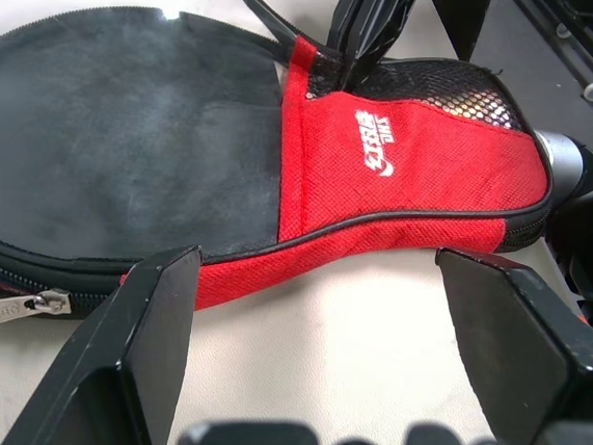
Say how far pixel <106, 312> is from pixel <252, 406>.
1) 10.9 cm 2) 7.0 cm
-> 1
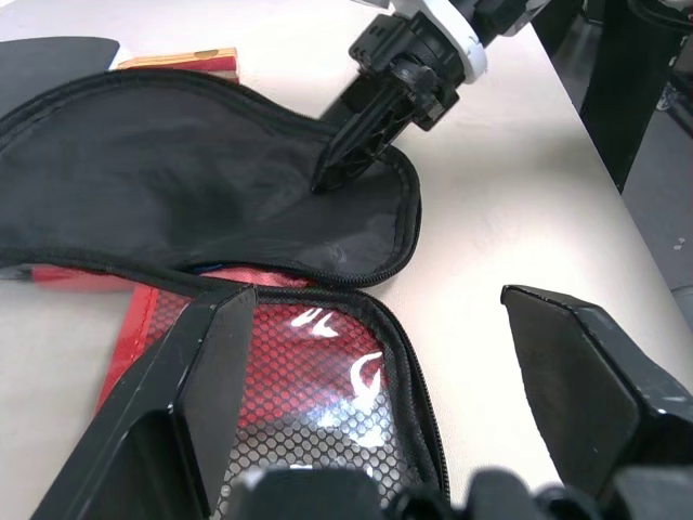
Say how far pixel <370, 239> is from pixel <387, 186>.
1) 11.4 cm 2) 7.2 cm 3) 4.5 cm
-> 3
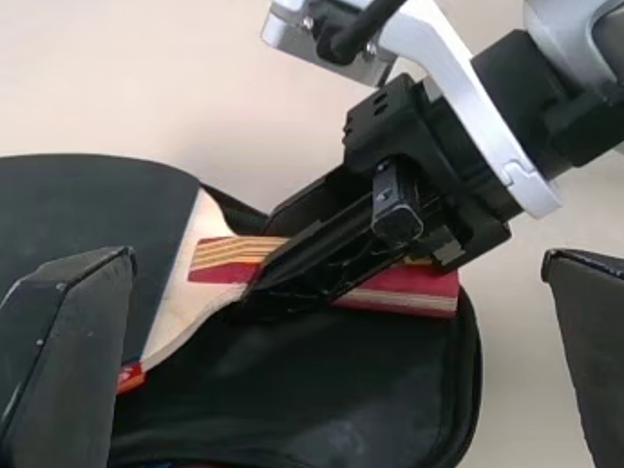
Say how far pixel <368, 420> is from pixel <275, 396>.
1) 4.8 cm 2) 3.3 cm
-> 2
